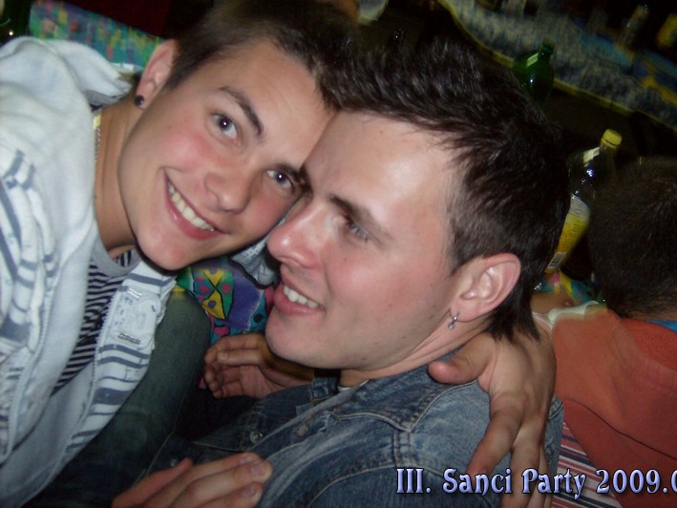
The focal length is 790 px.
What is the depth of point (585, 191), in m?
1.36
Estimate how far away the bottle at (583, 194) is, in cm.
140.6
